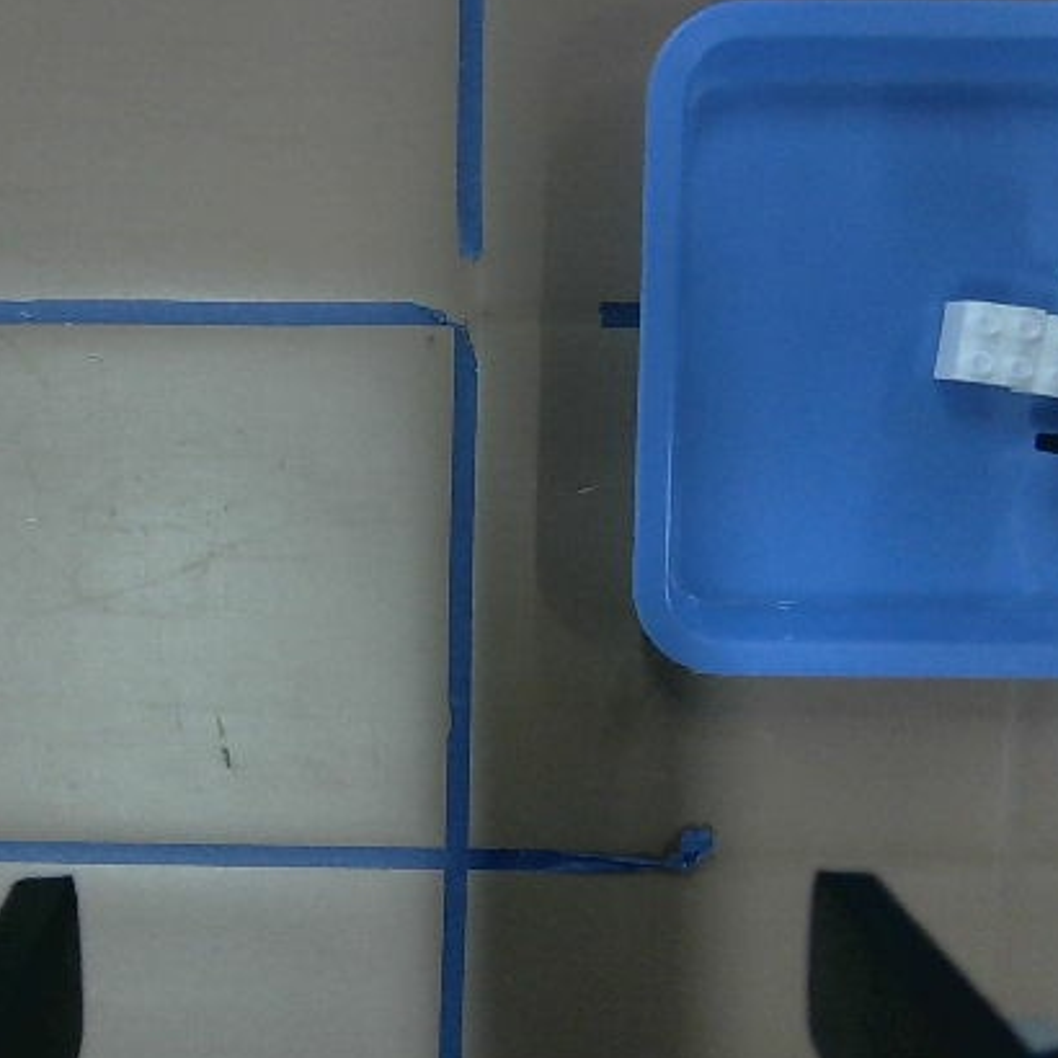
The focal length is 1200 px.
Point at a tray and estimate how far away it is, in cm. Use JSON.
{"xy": [762, 349], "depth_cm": 50.3}
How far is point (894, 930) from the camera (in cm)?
12.8
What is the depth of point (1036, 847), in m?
0.523
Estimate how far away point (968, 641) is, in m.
0.485
